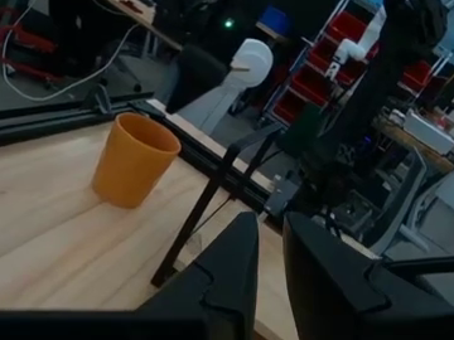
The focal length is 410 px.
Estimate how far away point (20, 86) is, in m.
2.41
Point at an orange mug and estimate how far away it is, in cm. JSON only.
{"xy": [144, 146], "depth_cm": 47.8}
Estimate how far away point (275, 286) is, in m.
0.48
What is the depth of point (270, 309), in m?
0.44
